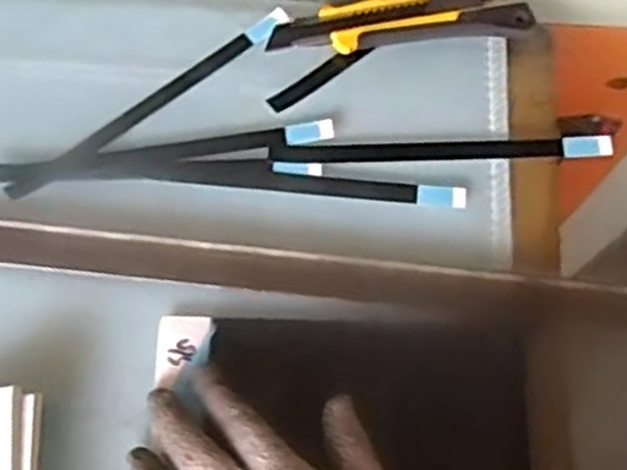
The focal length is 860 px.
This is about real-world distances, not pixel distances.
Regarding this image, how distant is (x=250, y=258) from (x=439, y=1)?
0.649 ft

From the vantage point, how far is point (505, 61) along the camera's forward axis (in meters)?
0.544

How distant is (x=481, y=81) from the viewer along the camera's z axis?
0.542 meters

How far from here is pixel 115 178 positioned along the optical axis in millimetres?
503

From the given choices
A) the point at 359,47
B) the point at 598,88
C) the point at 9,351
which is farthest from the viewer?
the point at 598,88

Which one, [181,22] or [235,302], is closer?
[235,302]

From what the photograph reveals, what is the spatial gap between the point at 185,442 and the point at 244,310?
8.4 cm

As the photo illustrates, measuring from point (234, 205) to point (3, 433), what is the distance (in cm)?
17.6

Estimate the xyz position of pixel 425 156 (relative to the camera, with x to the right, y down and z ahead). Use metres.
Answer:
(0.067, -0.047, 0.517)

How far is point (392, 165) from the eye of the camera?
20.22 inches

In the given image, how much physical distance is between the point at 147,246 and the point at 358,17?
0.623 ft

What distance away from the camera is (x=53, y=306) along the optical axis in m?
0.485

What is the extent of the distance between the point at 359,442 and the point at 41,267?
8.08 inches

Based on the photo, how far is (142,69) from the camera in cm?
53.8

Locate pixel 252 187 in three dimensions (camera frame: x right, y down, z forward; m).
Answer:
(-0.036, -0.028, 0.505)

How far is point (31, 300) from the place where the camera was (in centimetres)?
48.5

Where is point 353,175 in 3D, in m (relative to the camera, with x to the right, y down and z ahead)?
(0.024, -0.035, 0.511)

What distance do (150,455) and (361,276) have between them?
15.0 cm

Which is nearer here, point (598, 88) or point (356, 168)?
point (356, 168)

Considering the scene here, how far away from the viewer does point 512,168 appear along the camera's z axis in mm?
513

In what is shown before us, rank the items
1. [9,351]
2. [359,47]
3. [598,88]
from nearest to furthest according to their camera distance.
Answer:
1. [9,351]
2. [359,47]
3. [598,88]

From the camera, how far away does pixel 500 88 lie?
541 mm

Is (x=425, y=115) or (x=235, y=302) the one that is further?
(x=425, y=115)
